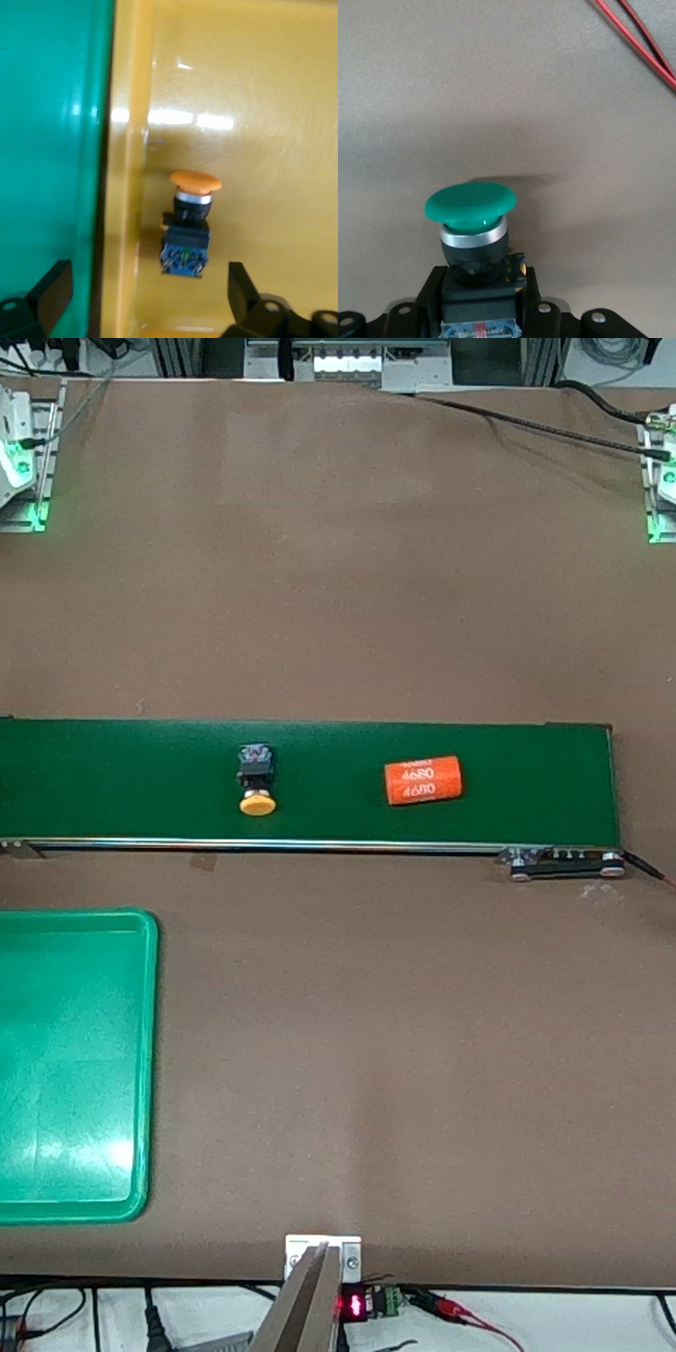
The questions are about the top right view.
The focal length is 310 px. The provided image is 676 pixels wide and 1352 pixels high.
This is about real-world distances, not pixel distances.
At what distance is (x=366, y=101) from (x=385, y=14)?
0.129 ft

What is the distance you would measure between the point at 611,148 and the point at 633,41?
0.151ft

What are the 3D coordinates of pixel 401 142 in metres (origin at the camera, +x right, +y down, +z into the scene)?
(-0.051, -0.013, 0.147)

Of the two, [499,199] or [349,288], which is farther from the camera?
[349,288]

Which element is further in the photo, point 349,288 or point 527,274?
point 349,288

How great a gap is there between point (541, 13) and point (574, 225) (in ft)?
0.322

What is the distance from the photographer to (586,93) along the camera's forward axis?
136mm

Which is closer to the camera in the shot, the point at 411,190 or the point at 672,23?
the point at 672,23

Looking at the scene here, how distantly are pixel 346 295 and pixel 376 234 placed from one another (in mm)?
44

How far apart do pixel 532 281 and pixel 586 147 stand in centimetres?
6.7

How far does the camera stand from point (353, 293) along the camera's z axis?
6.71 inches

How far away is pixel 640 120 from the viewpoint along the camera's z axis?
13.7 centimetres

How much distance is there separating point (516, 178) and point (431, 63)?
0.066 m

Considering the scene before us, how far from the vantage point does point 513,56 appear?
13.4cm

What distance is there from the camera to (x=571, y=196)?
14.8 cm

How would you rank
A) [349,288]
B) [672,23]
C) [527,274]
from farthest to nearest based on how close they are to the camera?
[349,288] > [527,274] > [672,23]

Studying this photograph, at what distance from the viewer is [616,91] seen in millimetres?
135

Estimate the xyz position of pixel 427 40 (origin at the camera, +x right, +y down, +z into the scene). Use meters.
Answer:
(-0.035, -0.056, 0.134)

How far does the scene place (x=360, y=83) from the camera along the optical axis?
14.1cm

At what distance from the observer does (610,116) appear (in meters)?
0.138

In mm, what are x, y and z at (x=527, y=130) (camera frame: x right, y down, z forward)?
(10, -18, 141)

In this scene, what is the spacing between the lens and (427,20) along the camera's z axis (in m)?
0.132

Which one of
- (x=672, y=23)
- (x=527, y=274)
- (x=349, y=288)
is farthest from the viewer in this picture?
(x=349, y=288)
